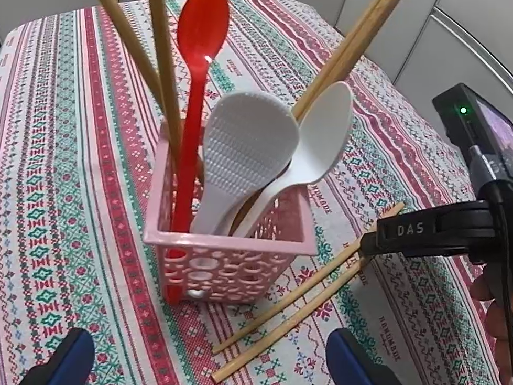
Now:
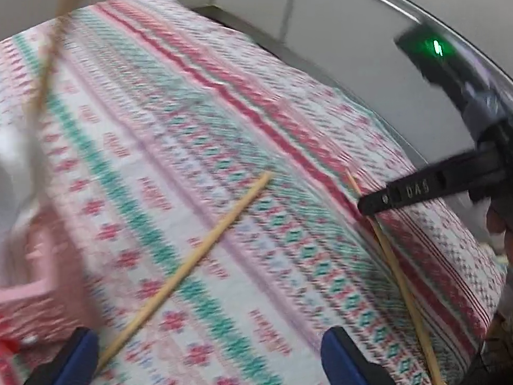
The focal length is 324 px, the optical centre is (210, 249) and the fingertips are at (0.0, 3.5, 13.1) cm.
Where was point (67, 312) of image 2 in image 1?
[261, 275]
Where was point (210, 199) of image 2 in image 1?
[362, 215]
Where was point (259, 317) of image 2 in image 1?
[384, 324]
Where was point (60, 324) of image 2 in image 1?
[241, 286]
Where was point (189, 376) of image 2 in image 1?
[325, 360]
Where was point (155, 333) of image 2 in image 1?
[305, 316]
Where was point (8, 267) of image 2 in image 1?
[227, 218]
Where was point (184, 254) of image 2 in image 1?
[337, 254]
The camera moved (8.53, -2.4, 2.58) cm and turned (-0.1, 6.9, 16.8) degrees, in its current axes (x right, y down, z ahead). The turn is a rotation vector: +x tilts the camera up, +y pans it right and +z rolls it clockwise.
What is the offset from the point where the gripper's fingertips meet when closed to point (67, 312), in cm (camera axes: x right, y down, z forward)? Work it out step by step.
In image 1: (261, 275)
Lens distortion: too large to triangulate
Depth by eye ≈ 14.8 cm
Right of the camera ≈ -7.1 cm
Down from the camera ≈ 3.1 cm
From the fingertips = (right, down, depth) - fingertips = (-7.1, 3.1, 14.8) - (0.0, 3.5, 13.1) = (-7.1, -0.4, 1.7) cm
If I closed now, would that point be between the fingertips? no
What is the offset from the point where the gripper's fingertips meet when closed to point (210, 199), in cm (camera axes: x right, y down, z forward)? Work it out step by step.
In image 1: (362, 215)
Lens distortion: too large to triangulate
Depth by eye ≈ 24.6 cm
Right of the camera = (x - centre x) × depth / focal length = (210 - 210) × 24.6 / 324 = 0.0 cm
Down from the camera = (y - centre y) × depth / focal length = (199 - 249) × 24.6 / 324 = -3.8 cm
From the fingertips = (right, down, depth) - fingertips = (0.0, -3.8, 24.6) - (0.0, 3.5, 13.1) = (0.0, -7.3, 11.5) cm
If I closed now, would that point be between the fingertips? no
